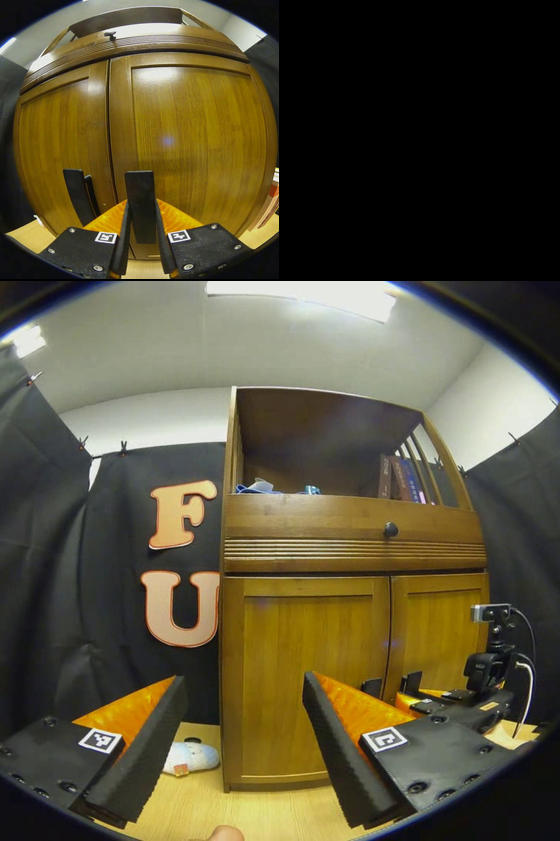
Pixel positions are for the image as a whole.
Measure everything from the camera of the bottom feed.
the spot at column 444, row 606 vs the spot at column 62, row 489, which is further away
The spot at column 62, row 489.

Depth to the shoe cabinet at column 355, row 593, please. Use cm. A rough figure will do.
Around 37 cm.

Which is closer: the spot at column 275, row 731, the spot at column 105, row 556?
The spot at column 275, row 731.

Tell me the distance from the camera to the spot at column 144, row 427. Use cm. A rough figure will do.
Around 157 cm.

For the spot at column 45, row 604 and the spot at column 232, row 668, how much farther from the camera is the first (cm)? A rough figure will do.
Around 19 cm.

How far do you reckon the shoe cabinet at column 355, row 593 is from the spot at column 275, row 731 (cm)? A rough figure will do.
Around 29 cm.

